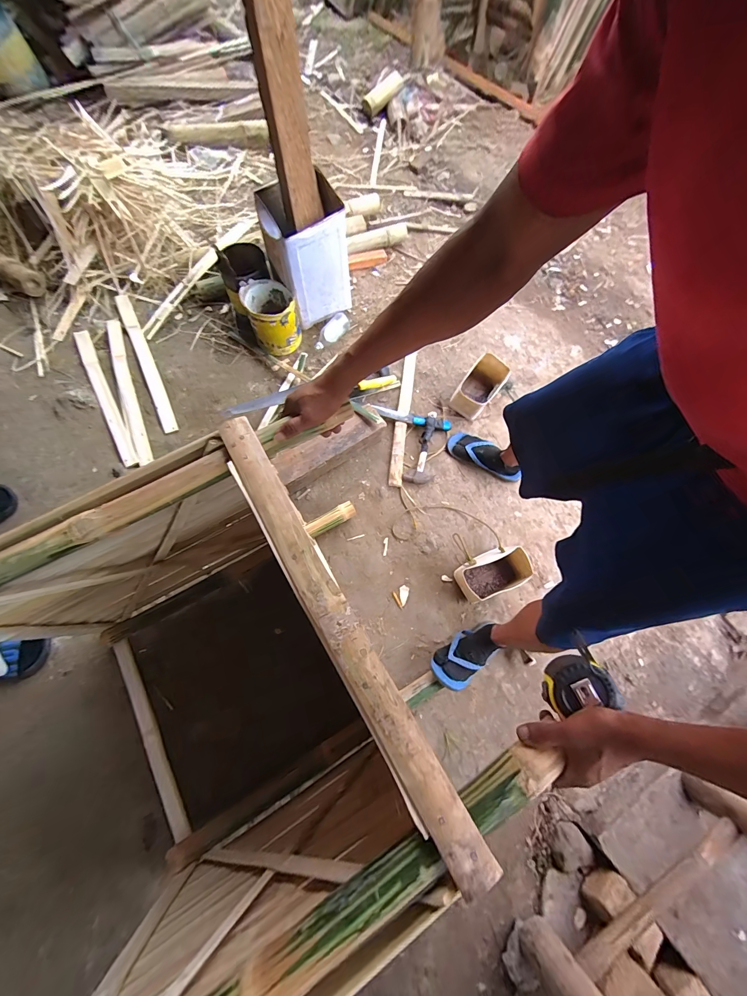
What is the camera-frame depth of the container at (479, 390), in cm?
123.3
